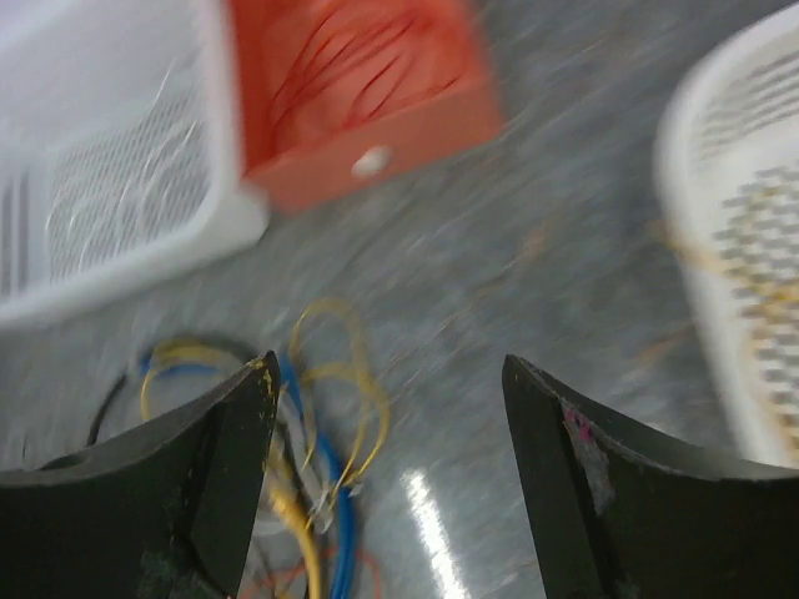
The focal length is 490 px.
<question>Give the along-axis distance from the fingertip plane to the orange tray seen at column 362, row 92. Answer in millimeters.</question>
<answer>Approximately 307 mm.</answer>
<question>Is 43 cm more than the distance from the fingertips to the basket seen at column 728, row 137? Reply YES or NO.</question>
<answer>YES</answer>
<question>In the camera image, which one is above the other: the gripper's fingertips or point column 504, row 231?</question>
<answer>Point column 504, row 231.</answer>
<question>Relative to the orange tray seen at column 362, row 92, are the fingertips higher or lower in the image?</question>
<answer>Lower.</answer>
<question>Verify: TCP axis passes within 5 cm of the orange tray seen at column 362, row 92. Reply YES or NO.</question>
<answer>NO</answer>
